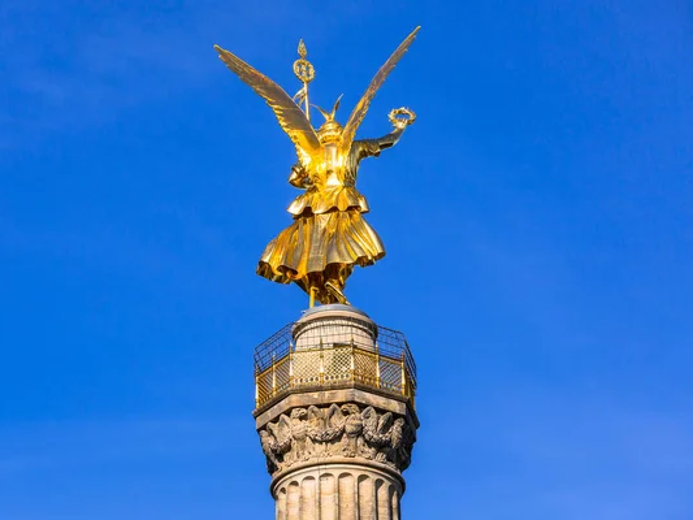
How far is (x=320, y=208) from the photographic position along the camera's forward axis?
1700 inches

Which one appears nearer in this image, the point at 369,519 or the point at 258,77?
the point at 369,519

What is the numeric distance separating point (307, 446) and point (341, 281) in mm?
5775

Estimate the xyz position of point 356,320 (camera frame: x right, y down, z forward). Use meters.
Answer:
(0.26, 1.51, 40.35)

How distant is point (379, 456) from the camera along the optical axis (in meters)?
38.4

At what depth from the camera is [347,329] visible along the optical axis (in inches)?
1580

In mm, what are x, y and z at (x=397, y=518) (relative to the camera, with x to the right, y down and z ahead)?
(1195, 6084, 38075)

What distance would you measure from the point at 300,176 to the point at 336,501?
1102 centimetres

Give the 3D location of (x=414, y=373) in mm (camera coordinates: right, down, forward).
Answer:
(1706, 2871, 40768)

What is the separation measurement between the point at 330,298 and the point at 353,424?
526 cm

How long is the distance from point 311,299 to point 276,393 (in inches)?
160

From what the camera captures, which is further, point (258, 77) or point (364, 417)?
point (258, 77)

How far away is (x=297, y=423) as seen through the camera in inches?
1513

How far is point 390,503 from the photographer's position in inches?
1499

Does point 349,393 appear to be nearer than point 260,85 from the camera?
Yes

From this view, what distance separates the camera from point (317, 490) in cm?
3753

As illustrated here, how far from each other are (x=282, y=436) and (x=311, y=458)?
3.34 feet

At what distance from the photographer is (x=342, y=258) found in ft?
138

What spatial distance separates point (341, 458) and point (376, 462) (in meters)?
0.91

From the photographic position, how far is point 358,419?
3816cm

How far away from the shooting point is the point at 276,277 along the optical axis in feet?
142
